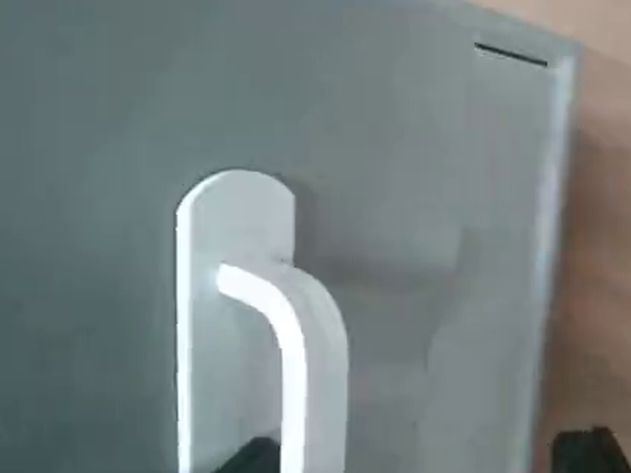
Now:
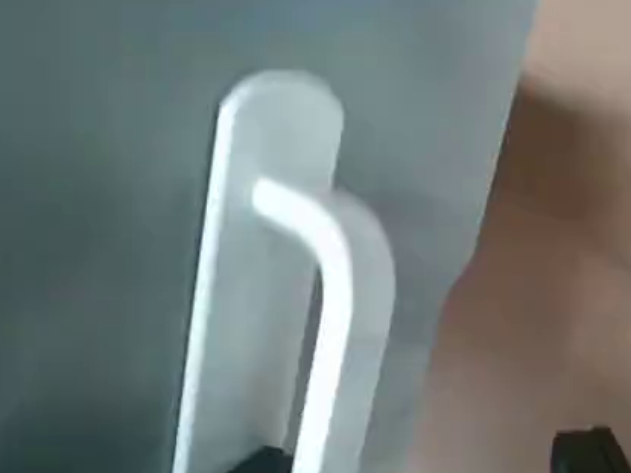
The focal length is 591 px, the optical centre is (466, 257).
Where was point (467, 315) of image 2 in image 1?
out of view
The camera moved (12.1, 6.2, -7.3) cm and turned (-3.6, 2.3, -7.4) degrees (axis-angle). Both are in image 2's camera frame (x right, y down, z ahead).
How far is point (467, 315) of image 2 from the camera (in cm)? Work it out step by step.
Match in image 1: out of view, so can't triangulate
Estimated depth ≈ 40.1 cm
